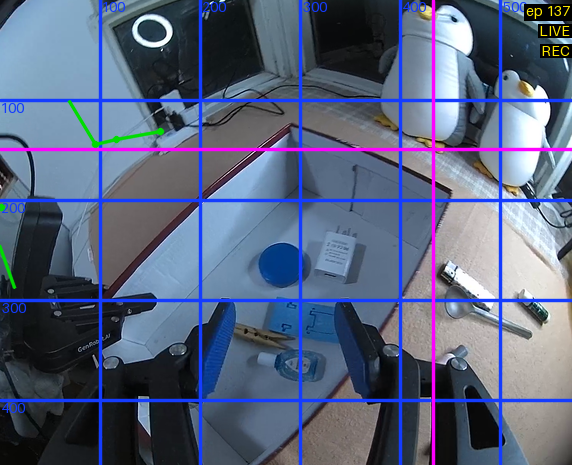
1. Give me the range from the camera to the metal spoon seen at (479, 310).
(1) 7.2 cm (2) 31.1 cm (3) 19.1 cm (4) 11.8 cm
3
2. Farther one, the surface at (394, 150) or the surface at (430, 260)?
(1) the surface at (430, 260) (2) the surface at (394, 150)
2
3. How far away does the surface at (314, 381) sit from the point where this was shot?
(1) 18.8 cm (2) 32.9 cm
1
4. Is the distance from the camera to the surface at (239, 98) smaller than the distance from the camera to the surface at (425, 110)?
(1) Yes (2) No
2
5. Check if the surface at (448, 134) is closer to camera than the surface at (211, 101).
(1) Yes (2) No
1
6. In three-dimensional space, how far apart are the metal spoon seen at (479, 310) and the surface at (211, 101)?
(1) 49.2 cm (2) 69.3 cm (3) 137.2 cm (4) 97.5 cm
2
